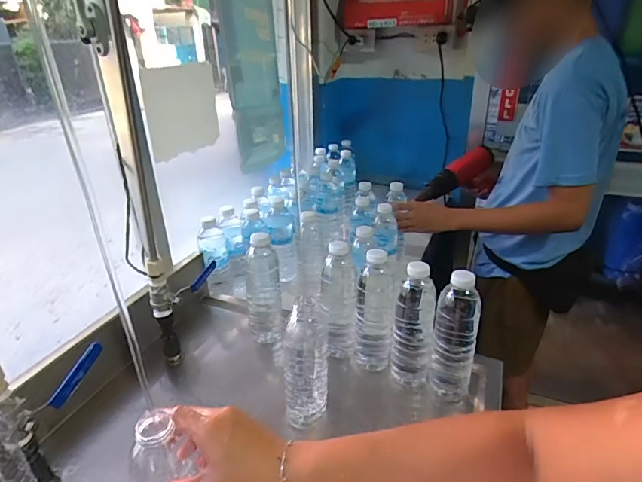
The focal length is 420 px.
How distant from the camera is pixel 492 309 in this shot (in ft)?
3.492

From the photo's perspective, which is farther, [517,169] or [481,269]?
[481,269]

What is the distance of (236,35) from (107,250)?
0.551 m

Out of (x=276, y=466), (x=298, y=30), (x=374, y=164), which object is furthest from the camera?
(x=374, y=164)

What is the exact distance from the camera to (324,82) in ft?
4.403

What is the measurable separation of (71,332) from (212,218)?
0.326m

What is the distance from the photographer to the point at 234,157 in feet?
3.305

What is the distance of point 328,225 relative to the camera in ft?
3.689

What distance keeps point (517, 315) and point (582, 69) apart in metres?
0.582

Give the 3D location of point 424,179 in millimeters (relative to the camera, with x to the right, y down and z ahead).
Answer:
(374, -221, 1517)

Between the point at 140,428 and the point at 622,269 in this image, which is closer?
the point at 140,428

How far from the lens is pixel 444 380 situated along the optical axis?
0.650m

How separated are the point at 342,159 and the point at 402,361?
78.2cm

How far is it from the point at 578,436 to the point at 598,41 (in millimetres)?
808

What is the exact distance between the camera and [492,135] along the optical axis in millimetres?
2085

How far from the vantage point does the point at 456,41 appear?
4.006ft

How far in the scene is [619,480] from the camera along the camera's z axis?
288mm

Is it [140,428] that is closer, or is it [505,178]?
[140,428]

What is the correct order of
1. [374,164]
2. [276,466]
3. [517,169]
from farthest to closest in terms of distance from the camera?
1. [374,164]
2. [517,169]
3. [276,466]

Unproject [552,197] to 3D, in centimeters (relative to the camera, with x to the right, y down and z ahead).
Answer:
(47.9, -9.0, 87.0)

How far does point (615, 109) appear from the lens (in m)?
0.846

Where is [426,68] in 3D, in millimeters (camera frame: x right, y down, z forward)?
(342, -561, 1371)

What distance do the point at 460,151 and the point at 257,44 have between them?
805 mm
